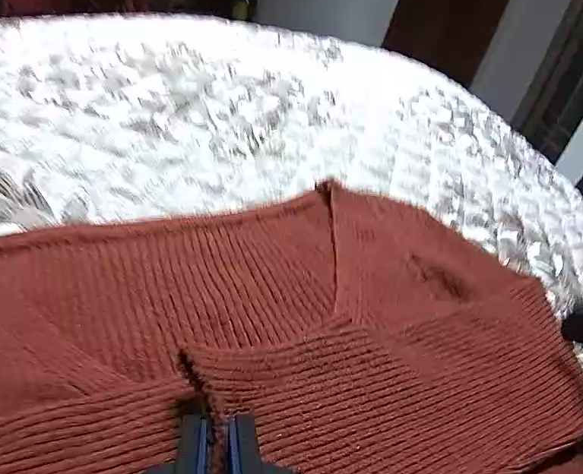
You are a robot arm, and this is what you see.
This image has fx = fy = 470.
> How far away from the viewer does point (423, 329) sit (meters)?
Somewhere near 0.20 m.
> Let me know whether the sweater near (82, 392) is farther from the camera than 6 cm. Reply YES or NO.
YES
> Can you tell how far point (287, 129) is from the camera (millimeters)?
324 mm.
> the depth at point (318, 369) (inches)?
It's about 6 in away.
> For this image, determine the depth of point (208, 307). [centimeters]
Looks like 18 cm.
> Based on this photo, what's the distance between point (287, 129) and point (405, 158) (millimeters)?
Straight line: 96 mm.
